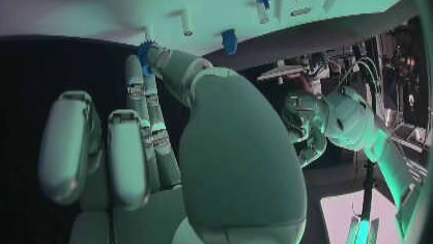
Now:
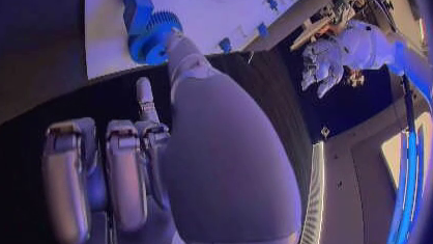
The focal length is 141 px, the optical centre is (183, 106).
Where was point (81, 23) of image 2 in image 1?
moved
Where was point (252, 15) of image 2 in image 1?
out of view
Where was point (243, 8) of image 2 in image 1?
out of view
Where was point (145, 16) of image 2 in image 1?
moved
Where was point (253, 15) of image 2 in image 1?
out of view
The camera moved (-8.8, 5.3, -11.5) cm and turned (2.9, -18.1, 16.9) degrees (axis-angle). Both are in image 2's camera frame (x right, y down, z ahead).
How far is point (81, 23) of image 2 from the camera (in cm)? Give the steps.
Same point in image 1: it moved, so can't triangulate
Depth by eye ≈ 8.4 cm
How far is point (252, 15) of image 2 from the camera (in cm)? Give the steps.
Same point in image 1: out of view, so can't triangulate
Depth by eye ≈ 20.9 cm
